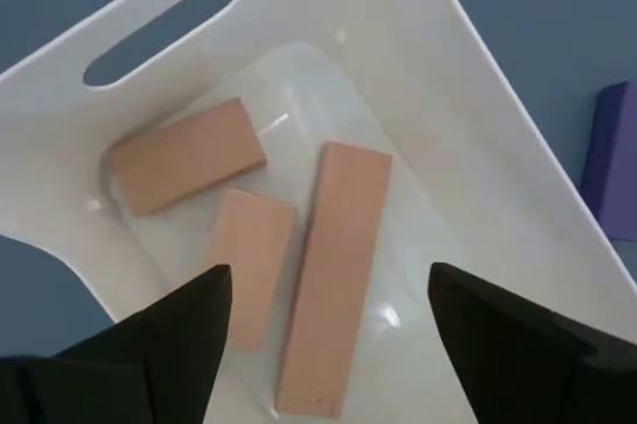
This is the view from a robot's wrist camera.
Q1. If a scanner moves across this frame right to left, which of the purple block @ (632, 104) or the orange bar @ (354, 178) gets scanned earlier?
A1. The purple block

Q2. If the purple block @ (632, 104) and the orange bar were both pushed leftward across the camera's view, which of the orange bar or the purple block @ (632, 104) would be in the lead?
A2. The orange bar

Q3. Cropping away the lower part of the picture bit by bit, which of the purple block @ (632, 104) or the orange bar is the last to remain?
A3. The purple block

